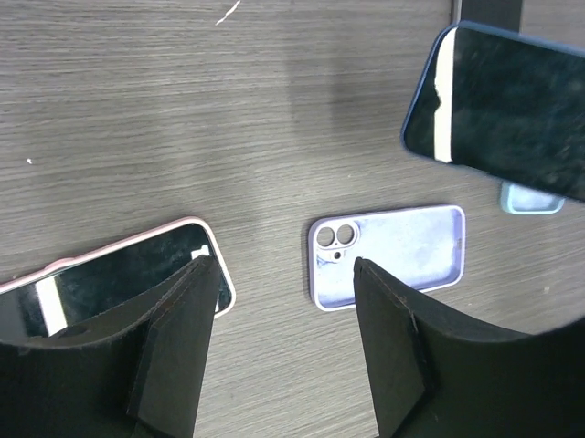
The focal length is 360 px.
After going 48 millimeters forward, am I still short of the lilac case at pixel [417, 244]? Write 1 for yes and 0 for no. 1
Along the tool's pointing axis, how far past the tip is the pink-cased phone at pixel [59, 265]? 38 millimeters
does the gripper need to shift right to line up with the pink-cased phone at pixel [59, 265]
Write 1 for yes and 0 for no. 0
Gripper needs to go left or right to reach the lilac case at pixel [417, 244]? right
